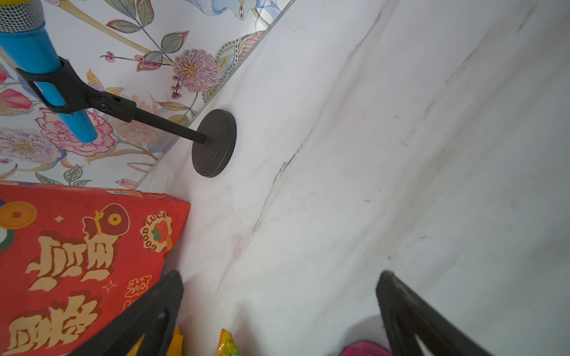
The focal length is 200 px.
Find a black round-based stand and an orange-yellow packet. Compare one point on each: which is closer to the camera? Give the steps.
Black round-based stand: at (212, 153), depth ≈ 32.8 cm
Orange-yellow packet: at (228, 344), depth ≈ 21.0 cm
Compare the depths: 21.0 < 32.8
Answer: orange-yellow packet
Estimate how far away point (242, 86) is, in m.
0.343
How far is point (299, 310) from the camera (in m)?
0.197
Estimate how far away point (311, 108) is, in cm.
23.9
